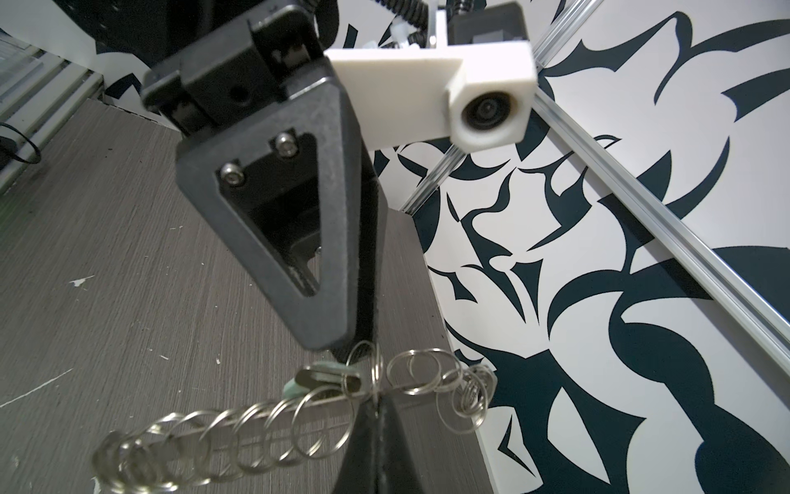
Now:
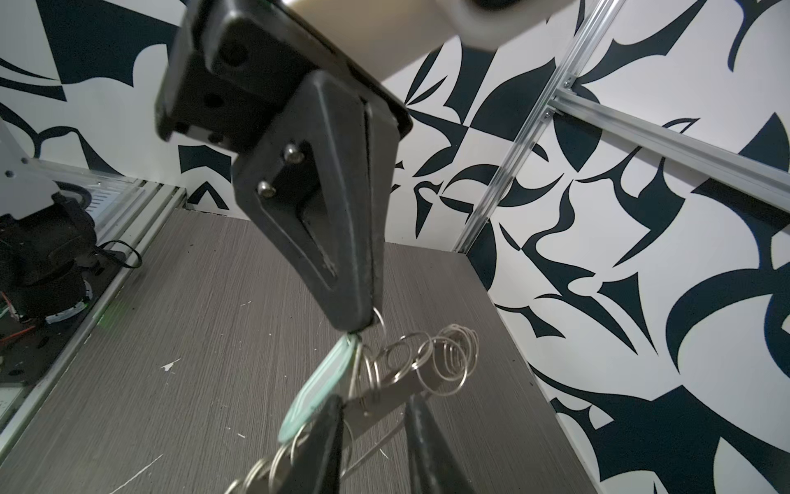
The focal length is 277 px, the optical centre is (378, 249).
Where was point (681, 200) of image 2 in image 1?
[589, 206]
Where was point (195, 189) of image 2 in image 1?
[116, 80]
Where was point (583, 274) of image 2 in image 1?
[503, 253]
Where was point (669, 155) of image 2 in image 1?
[591, 166]
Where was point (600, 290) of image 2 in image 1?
[512, 268]
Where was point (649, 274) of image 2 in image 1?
[550, 262]
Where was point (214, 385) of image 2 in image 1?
[135, 307]
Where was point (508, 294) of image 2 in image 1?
[440, 259]
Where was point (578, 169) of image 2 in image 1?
[522, 159]
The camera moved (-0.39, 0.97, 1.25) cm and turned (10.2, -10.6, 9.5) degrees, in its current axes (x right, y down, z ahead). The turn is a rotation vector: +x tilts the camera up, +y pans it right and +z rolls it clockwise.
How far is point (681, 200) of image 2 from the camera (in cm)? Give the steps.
Match in image 1: (589, 206)
Lens distortion: small
With the camera's turn undone = (589, 206) rotated by (-10.2, 10.6, -9.5) degrees = (669, 208)
Shift in x = 669 − 681 = -12 px
Pixels from centre = 669 − 378 = 291 px
Depth = (focal length × move right − pixels from centre × move ahead) ÷ shift = (277 × (-0.39) − 291 × 1.25) ÷ (-12) = (-108.03 − 363.75) ÷ (-12) = -471.78 ÷ (-12) = 39.3 cm
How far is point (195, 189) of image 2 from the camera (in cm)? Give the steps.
Match in image 1: (116, 80)
Lens distortion: small, but non-square pixels can throw off triangulation
Depth by eye ≈ 62.5 cm
